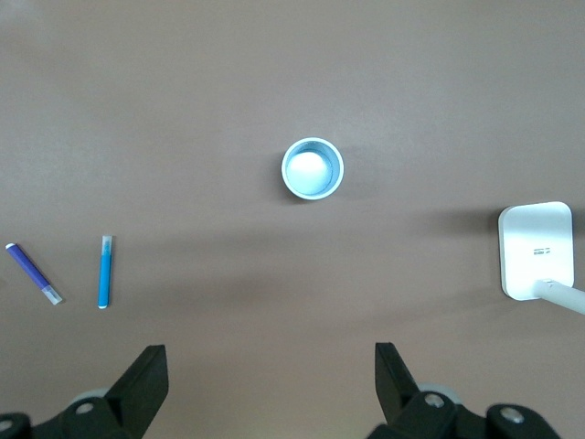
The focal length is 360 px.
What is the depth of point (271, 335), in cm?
64.3
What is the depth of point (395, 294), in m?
0.634
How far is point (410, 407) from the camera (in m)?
0.103
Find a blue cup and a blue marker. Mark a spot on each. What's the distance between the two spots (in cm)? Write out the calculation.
Blue cup: pixel (284, 170), depth: about 51.8 cm
Blue marker: pixel (106, 283), depth: about 62.0 cm
Offset across the image: about 36.7 cm
Depth offset = 62.0 - 51.8 = 10.2 cm
Straight-line distance = sqrt(offset across the image^2 + depth offset^2) = sqrt(36.7^2 + 10.2^2) = 38.1 cm
